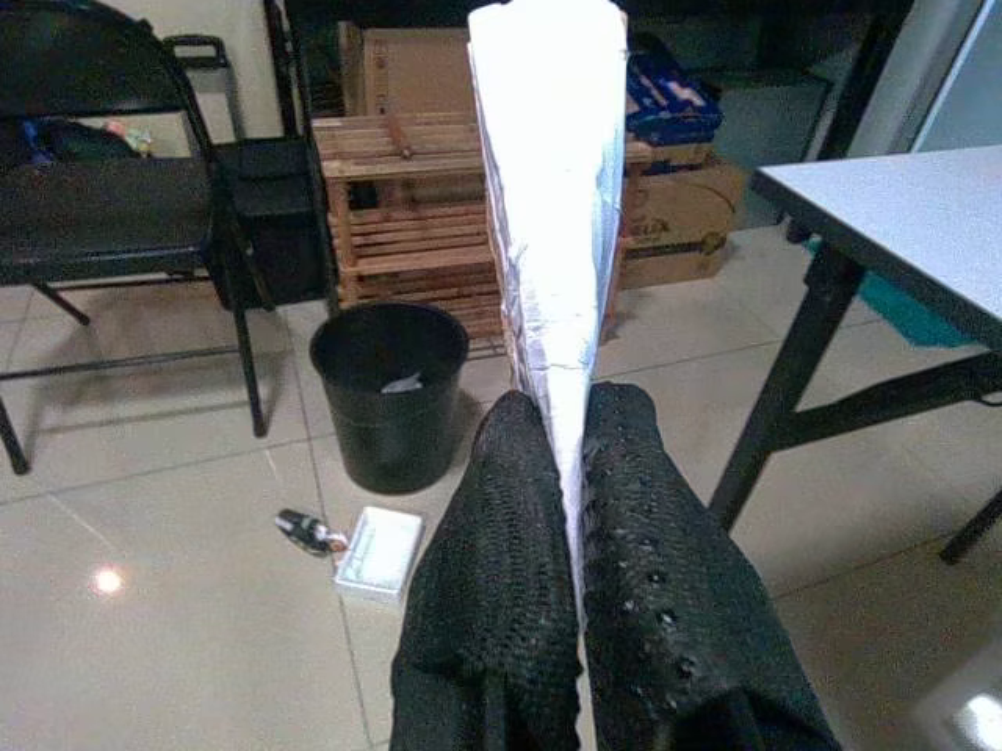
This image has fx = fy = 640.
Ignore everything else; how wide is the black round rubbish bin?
The width of the black round rubbish bin is 19.4 centimetres.

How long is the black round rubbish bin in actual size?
End to end, the black round rubbish bin spans about 32.2 centimetres.

